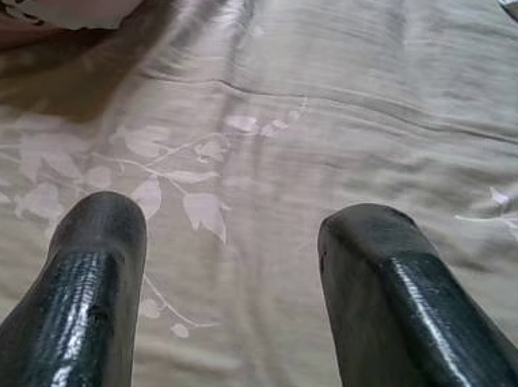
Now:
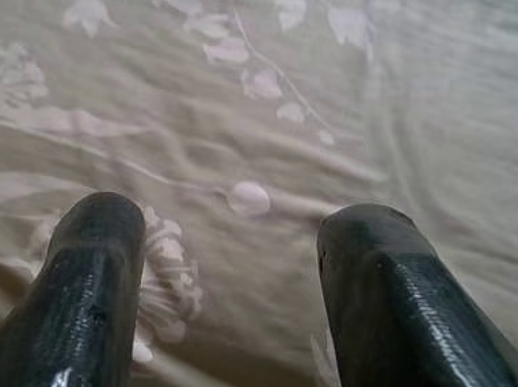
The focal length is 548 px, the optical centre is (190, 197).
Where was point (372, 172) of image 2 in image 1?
[226, 360]
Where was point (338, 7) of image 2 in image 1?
[192, 192]
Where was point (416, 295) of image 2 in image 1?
on the gripper
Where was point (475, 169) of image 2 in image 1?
[327, 339]
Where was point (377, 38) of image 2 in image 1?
[230, 218]
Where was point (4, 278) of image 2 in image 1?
out of view
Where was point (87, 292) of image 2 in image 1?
on the gripper
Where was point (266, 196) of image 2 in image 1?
out of view
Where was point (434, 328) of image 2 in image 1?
on the gripper
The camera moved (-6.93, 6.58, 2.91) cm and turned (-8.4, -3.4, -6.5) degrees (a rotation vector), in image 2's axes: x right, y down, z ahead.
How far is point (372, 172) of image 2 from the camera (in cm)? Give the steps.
In image 1: (226, 360)
Lens distortion: small
Corrected for the turn = (226, 360) rotated by (8.4, 3.4, 6.5) degrees = (243, 281)
Shift in x = 243 − 372 = -129 px
Pixels from centre = 243 − 190 = 53 px
Depth = (focal length × move right − pixels from centre × move ahead) / shift = (548 × (-6.93) − 53 × 2.91) / (-129) = (-3797.64 − 154.23) / (-129) = -3951.87 / (-129) = 30.6 cm
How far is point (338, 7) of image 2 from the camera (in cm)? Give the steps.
In image 1: (192, 192)
Lens distortion: small
Corrected for the turn = (192, 192) rotated by (8.4, 3.4, 6.5) degrees = (230, 113)
Shift in x = 230 − 338 = -108 px
Pixels from centre = 230 − 190 = 40 px
Depth = (focal length × move right − pixels from centre × move ahead) / shift = (548 × (-6.93) − 40 × 2.91) / (-108) = (-3797.64 − 116.4) / (-108) = -3914.04 / (-108) = 36.2 cm
